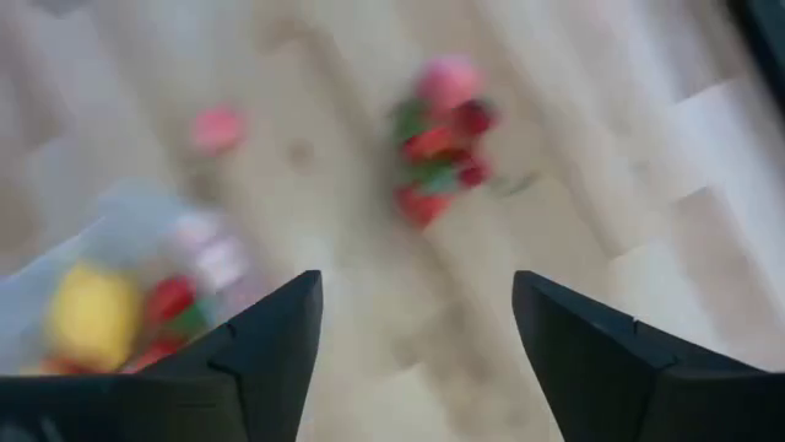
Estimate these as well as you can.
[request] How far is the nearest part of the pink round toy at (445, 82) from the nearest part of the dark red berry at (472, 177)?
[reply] 3.5 centimetres
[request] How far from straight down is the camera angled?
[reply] 2°
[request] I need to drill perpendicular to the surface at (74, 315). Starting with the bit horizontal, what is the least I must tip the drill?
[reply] 81°
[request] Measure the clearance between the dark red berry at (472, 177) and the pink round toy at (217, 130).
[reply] 13.7 centimetres
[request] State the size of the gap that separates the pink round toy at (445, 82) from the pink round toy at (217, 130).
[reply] 11.2 centimetres
